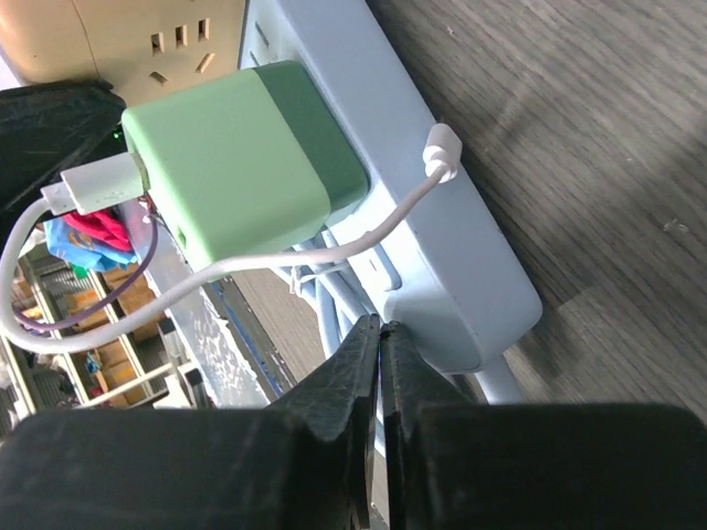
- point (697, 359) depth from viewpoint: 9.8 cm
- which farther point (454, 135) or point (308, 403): point (454, 135)
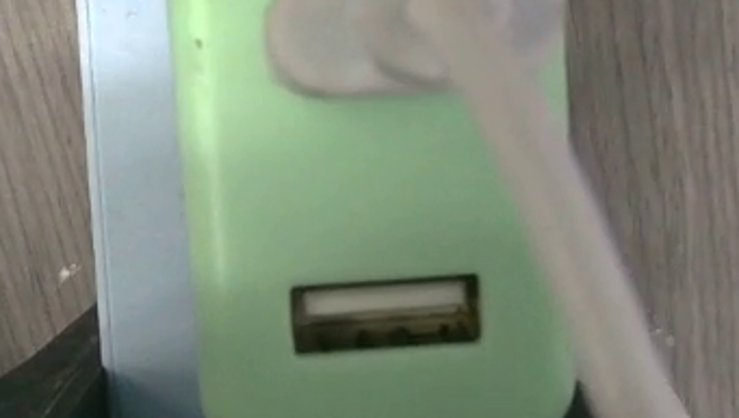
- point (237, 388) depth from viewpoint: 6.9 cm
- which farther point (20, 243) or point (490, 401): point (20, 243)
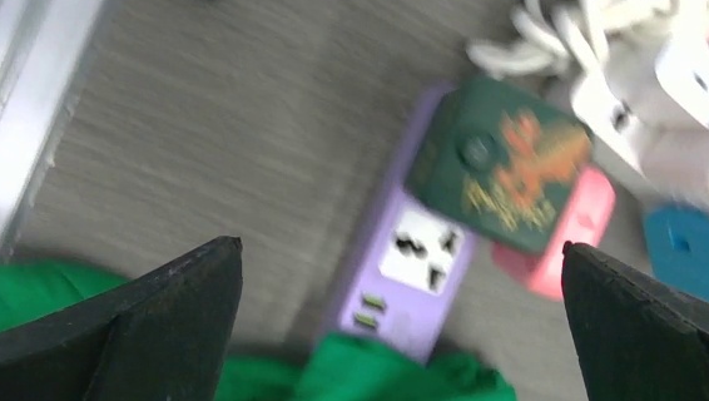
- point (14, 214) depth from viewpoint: 26.4 cm
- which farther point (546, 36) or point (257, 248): point (257, 248)
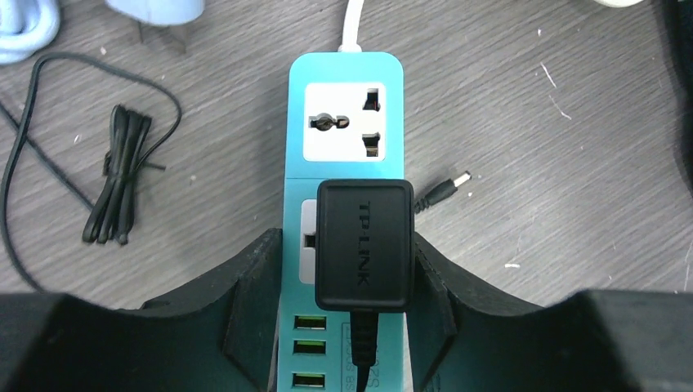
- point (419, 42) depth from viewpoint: 19.0 cm
